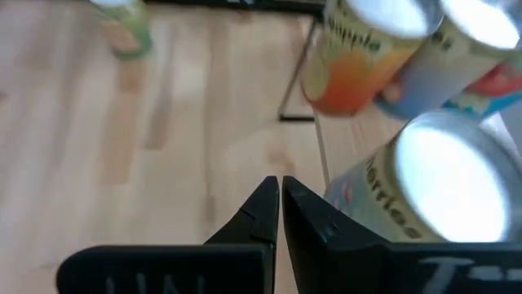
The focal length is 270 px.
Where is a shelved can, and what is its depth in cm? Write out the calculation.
Position in the image: (122, 13)
Edge pixels: (104, 31), (148, 21)
Apparent size = sqrt((148 - 104)^2 + (31 - 21)^2) = 45 px
Real size: about 6.1 cm
Distance = focal length * real size / apparent size = 270 * 6.1 / 45 = 36.6 cm
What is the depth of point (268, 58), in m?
0.45
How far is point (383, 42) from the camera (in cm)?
16.0
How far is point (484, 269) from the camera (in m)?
0.04
